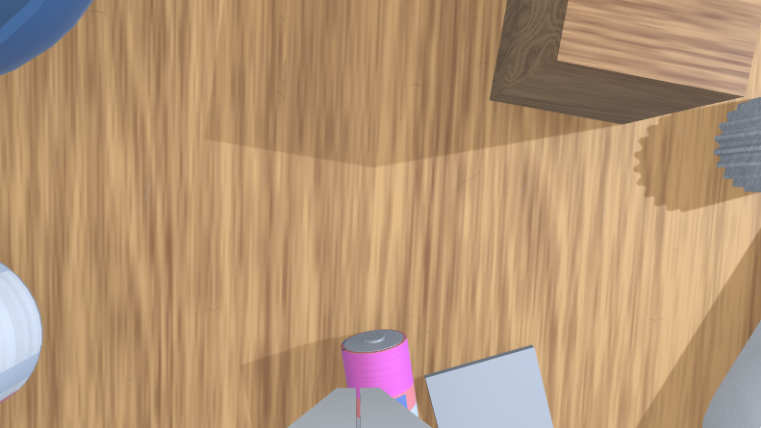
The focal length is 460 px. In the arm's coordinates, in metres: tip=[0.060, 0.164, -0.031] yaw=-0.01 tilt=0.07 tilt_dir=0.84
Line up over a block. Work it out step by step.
Block: at (625, 53)
Going straight down, the gripper lands at: (350, 321)
Gap right in the image ≈ 0.078 m
Gap up in the image ≈ 0.093 m
Image right, in the arm's axes = (cos(yaw), sin(yaw)) = (cos(-0.01), sin(-0.01)) = (1.000, -0.010)
Image up, in the arm's axes = (-sin(yaw), cos(yaw)) = (0.010, 1.000)
Move = gap right · image right + gap up · image up = 0.078 · (1.000, -0.010) + 0.093 · (0.010, 1.000) = (0.079, 0.092) m
New position = tip + move = (0.060, 0.164) + (0.079, 0.092) = (0.139, 0.256) m
Length of the move = √(0.079² + 0.092²) = 0.121 m
Lined up before the move (within 0.02 m)? 0.121 ≥ 0.02, so no
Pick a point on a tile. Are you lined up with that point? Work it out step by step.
Tile: at (494, 406)
Going straight down, the gripper lands at: (350, 321)
Gap right in the image ≈ 0.061 m
Gap up in the image ≈ -0.037 m
Image right, in the arm's axes = (cos(yaw), sin(yaw)) = (cos(-0.01), sin(-0.01)) = (1.000, -0.010)
Image up, in the arm's axes = (-sin(yaw), cos(yaw)) = (0.010, 1.000)
Move = gap right · image right + gap up · image up = 0.061 · (1.000, -0.010) + (-0.037) · (0.010, 1.000) = (0.061, -0.038) m
New position = tip + move = (0.060, 0.164) + (0.061, -0.038) = (0.121, 0.126) m
Length of the move = √(0.061² + (-0.038)²) = 0.072 m
Lined up (within 0.02 m)? 0.072 ≥ 0.02, so no
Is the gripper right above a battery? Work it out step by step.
Battery: at (379, 367)
Going straight down, the gripper lands at: (350, 321)
Gap right in the image ≈ 0.010 m
Gap up in the image ≈ -0.010 m
Image right, in the arm's axes = (cos(yaw), sin(yaw)) = (cos(-0.01), sin(-0.01)) = (1.000, -0.010)
Image up, in the arm's axes = (-sin(yaw), cos(yaw)) = (0.010, 1.000)
Move = gap right · image right + gap up · image up = 0.010 · (1.000, -0.010) + (-0.010) · (0.010, 1.000) = (0.010, -0.010) m
New position = tip + move = (0.060, 0.164) + (0.010, -0.010) = (0.070, 0.154) m
Length of the move = √(0.010² + (-0.010)²) = 0.014 m
Lined up (within 0.02 m)? 0.014 < 0.02, so yes
